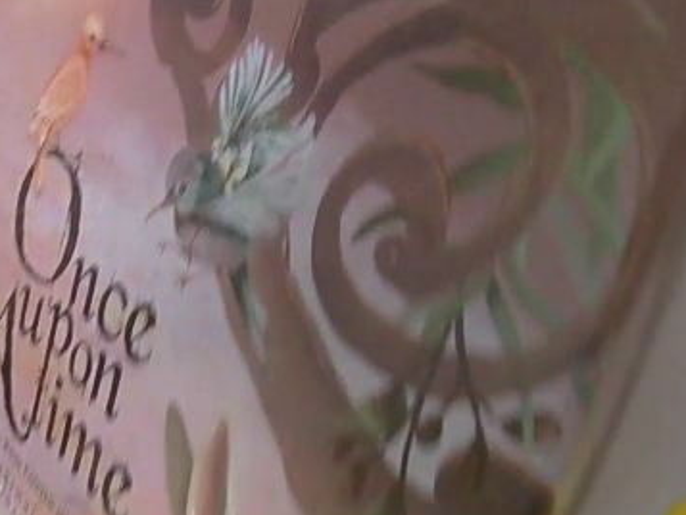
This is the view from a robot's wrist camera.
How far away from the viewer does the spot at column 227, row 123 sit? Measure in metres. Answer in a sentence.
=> The picture puts the spot at column 227, row 123 at a depth of 0.112 m.
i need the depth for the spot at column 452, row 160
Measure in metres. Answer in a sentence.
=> As far as I can tell, the spot at column 452, row 160 is 0.088 m from the camera.
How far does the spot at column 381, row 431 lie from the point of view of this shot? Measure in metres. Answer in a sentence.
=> The spot at column 381, row 431 lies at roughly 0.093 m from the camera.
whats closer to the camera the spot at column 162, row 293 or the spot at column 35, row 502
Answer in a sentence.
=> Between the spot at column 35, row 502 and the spot at column 162, row 293, the nearer to the camera turns out to be the spot at column 162, row 293.
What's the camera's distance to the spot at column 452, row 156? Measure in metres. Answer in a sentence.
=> The camera sees the spot at column 452, row 156 at a depth of 0.088 m.
